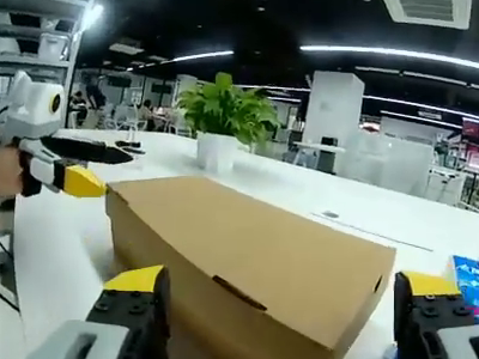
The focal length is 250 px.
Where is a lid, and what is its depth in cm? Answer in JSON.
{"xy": [303, 271], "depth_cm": 16.0}
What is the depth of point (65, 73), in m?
1.426
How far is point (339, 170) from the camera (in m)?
1.261
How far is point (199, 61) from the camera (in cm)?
509.5
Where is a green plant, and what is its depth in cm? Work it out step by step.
Location: (218, 108)
Endpoints: (224, 135), (233, 84)
Size in the image = √((233 - 224)² + (135 - 84)²) = 52 px
True size ≈ 17.2 cm
Distance = focal length · true size / size in the image = 250 · 17.2 / 52 = 82.7 cm
